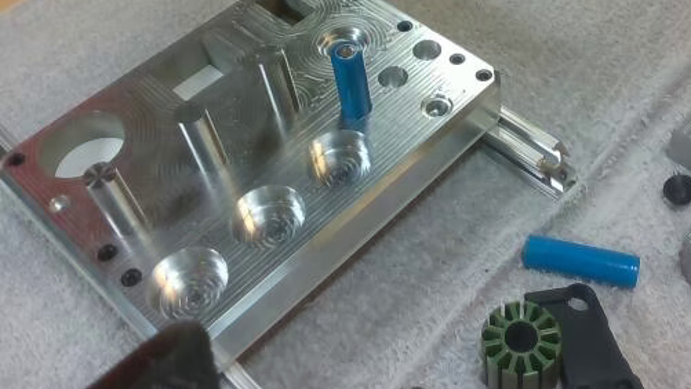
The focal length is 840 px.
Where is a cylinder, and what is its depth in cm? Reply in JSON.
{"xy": [608, 266], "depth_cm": 45.7}
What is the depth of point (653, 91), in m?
0.558
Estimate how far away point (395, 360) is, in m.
0.442
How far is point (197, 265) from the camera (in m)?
0.424
